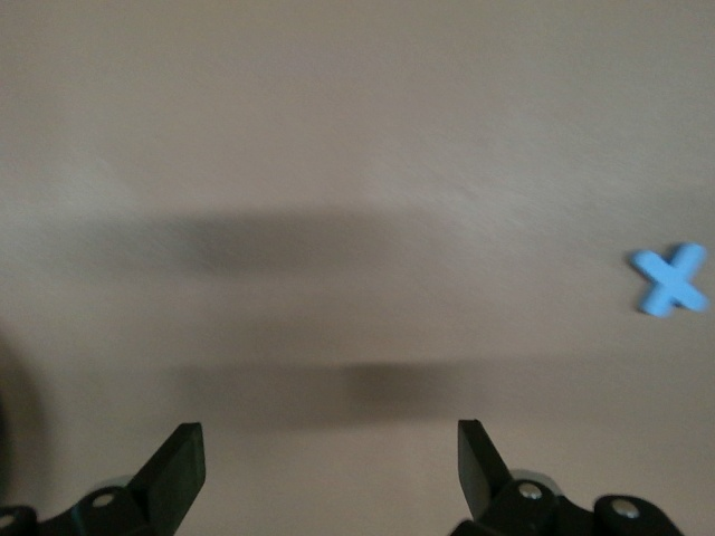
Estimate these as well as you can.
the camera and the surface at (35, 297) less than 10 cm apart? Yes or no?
no

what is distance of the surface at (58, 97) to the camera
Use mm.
About 219 mm.

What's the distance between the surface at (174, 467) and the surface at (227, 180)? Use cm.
About 13.8 cm, straight-line.

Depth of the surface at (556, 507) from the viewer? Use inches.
I'd say 3.9 in.

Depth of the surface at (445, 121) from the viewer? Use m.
Somewhere near 0.206 m.

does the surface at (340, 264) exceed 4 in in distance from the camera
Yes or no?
yes

